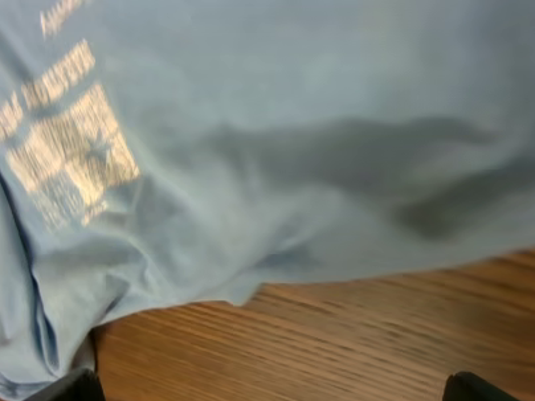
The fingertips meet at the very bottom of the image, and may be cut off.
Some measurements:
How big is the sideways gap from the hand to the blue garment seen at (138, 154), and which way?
2.7 inches left
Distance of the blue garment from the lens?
~8.5 inches
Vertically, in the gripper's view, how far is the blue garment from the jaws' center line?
0.8 inches up
